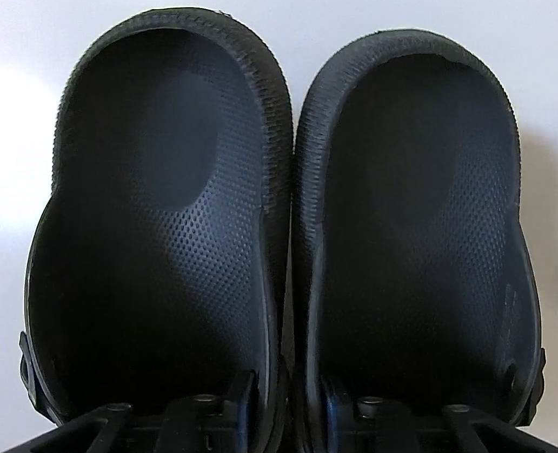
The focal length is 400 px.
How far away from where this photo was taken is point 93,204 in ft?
0.476

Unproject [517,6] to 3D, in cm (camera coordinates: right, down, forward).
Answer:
(21.6, -21.6, 28.5)

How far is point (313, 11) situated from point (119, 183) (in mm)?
241

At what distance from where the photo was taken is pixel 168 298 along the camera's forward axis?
148mm

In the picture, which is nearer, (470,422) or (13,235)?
(470,422)

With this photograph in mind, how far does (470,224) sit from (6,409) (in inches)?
19.41

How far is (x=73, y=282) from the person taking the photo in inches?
5.53

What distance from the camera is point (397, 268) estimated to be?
0.148 m

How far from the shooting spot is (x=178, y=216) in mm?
147

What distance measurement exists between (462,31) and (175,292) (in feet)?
1.027

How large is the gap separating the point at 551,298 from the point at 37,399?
389 millimetres

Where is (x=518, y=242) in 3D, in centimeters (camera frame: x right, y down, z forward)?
(9.0, 0.3, 13.2)

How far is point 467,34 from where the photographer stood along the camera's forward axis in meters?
0.292

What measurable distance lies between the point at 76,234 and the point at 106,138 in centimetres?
3.9

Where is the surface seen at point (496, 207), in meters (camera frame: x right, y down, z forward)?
(0.082, -0.010, 0.137)

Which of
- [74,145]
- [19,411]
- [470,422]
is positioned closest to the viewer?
[470,422]

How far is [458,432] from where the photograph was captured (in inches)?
2.87

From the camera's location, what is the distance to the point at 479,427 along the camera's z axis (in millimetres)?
75

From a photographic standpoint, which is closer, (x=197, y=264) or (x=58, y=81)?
(x=197, y=264)

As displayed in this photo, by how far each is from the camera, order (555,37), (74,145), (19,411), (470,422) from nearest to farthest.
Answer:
1. (470,422)
2. (74,145)
3. (555,37)
4. (19,411)

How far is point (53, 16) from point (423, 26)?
1.125 feet

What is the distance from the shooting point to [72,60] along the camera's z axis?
315 millimetres

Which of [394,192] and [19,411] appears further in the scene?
[19,411]
